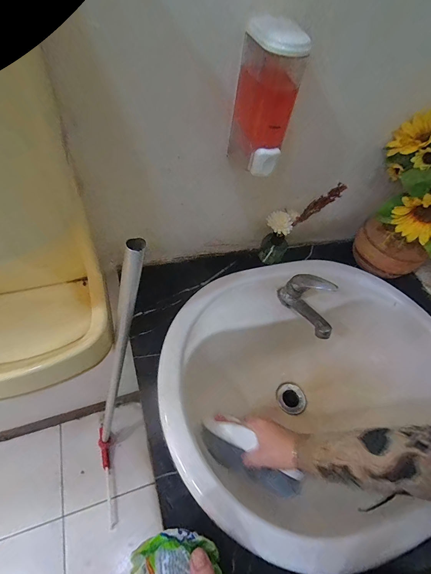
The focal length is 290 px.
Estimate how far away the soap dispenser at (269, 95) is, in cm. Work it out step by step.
Edges: (281, 16), (256, 176)
Real size: about 18.4 cm
Size in the image = sqrt((281 - 256)^2 + (176 - 16)^2) = 162 px
Distance from the camera = focal length * real size / size in the image = 290 * 18.4 / 162 = 32.9 cm
